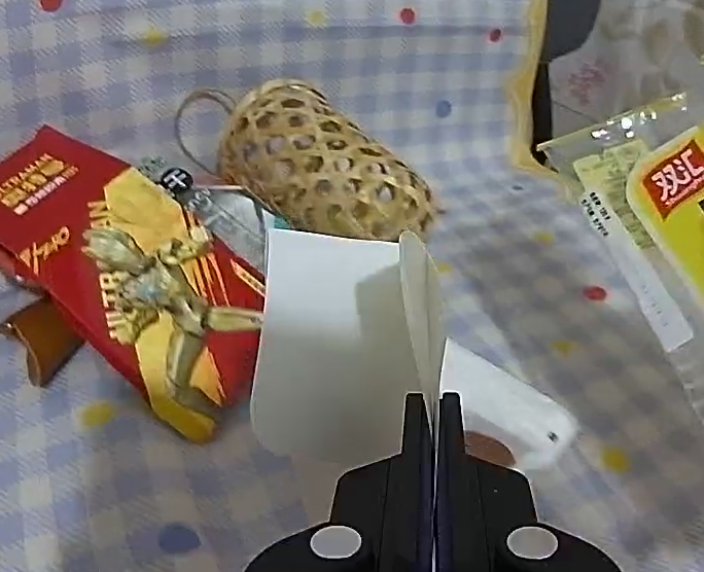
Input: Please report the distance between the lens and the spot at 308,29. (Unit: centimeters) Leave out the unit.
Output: 40.5
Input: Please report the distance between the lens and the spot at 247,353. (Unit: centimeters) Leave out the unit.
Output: 28.2
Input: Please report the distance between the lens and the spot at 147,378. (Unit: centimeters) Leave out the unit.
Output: 26.3
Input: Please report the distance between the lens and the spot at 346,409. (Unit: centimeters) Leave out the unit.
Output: 13.4
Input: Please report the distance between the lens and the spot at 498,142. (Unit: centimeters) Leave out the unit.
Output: 52.4
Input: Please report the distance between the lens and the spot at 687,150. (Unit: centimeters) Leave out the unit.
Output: 20.6
